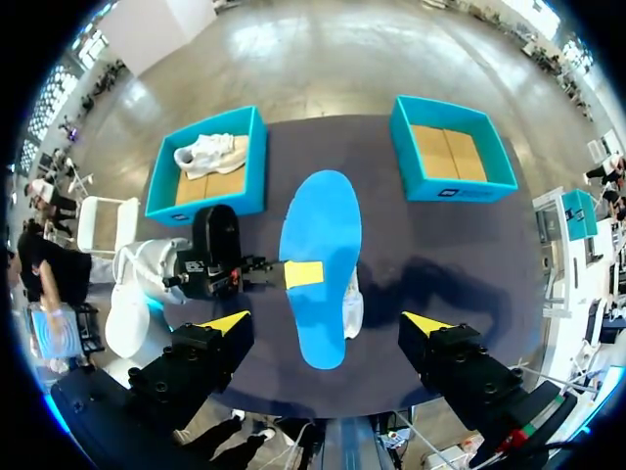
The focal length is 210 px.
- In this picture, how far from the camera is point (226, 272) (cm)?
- It's about 19.5 cm away.
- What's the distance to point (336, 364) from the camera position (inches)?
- Point (336, 364) sits about 10.0 in away.
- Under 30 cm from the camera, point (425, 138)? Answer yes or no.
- no
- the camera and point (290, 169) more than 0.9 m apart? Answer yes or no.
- no
